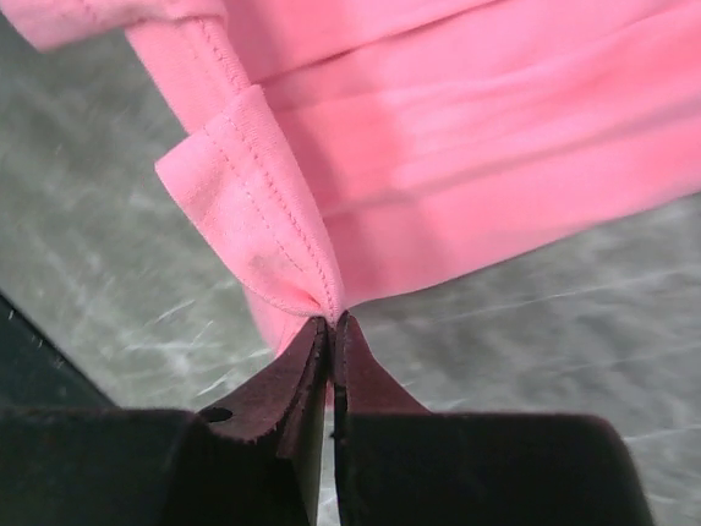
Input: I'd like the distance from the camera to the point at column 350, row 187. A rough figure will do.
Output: ~0.19 m
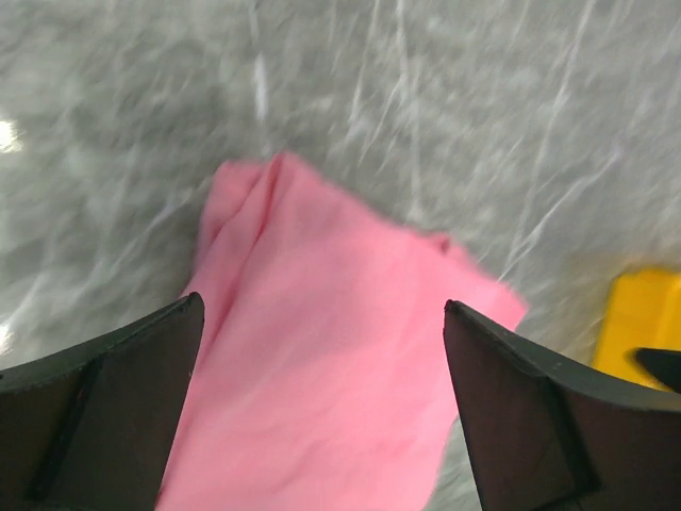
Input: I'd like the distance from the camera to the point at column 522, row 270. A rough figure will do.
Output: ~0.38 m
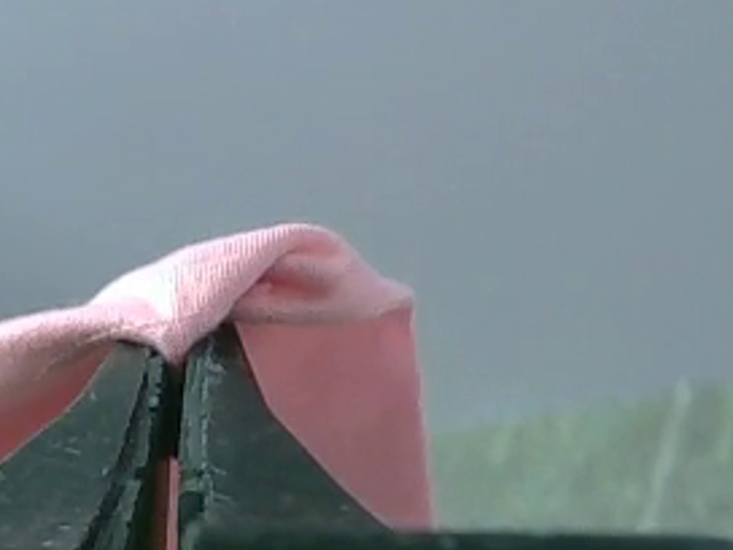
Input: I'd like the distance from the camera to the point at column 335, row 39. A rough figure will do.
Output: ~0.80 m
